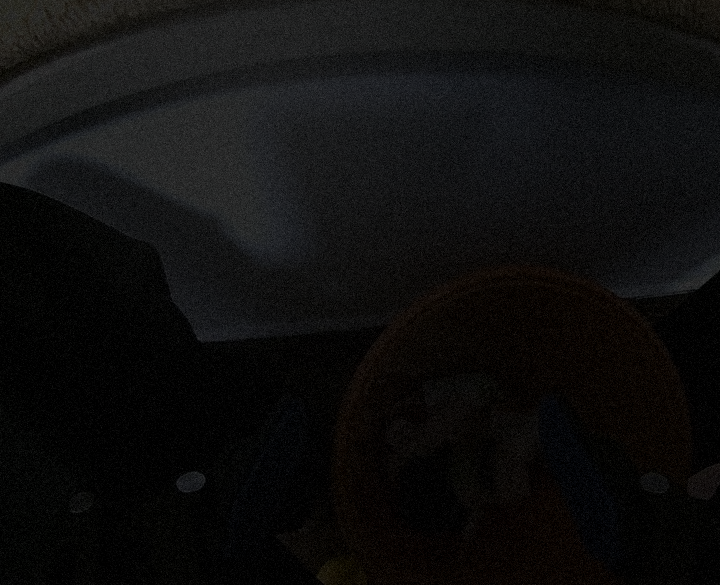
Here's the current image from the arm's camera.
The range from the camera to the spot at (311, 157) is 17.5 cm.
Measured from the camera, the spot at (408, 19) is 9.0 cm away.
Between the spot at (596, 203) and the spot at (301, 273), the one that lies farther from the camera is the spot at (301, 273).
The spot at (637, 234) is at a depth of 26.9 cm.
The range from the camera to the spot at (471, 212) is 22.9 cm.
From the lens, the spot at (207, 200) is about 19.8 cm away.
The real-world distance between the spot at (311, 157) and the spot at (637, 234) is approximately 25.6 cm.
